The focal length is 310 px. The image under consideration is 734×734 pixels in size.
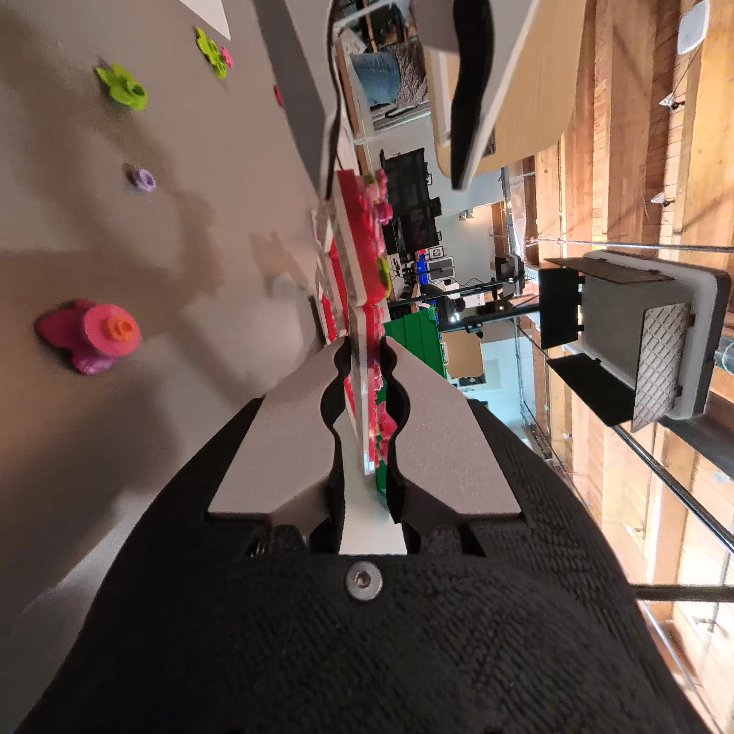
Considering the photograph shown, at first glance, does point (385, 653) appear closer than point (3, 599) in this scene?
Yes

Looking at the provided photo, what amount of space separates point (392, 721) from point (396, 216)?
3133 mm

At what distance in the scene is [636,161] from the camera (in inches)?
138.20

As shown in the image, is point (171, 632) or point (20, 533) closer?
point (171, 632)

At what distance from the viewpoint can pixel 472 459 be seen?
0.248ft

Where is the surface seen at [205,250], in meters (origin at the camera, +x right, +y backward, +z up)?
(-0.082, -0.156, 0.059)

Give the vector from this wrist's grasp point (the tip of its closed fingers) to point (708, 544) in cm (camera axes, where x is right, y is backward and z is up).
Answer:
(388.3, -335.1, -203.0)

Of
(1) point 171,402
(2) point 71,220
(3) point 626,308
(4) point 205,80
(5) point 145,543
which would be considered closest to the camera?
(5) point 145,543

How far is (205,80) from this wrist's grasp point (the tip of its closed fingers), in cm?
17.9

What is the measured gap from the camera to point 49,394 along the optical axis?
86mm

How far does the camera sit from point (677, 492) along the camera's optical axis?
10.447 feet

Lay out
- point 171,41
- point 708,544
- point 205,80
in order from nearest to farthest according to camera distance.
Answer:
point 171,41 → point 205,80 → point 708,544

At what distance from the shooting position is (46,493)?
8.2 cm

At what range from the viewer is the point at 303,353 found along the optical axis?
0.245 meters

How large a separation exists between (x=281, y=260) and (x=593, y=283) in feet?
1.945

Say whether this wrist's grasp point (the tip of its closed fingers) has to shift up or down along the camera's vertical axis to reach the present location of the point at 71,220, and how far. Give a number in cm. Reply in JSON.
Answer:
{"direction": "up", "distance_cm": 3.3}

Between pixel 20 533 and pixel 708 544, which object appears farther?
pixel 708 544

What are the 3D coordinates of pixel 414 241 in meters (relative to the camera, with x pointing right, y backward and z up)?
(0.536, -3.439, 1.407)

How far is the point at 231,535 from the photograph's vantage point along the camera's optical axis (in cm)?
6.0

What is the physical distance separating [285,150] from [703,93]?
3879mm

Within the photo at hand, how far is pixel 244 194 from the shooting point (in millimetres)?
199

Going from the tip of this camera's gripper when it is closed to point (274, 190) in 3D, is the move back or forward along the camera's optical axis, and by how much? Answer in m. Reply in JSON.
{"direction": "forward", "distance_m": 0.088}

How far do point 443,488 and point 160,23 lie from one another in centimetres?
24.2

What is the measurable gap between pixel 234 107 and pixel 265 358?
6.58 inches

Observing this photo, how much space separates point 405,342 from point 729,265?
3.961 m

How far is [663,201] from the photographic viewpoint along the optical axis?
10.385ft

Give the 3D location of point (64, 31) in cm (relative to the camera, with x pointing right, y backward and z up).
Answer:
(-10.4, -10.6, 11.5)
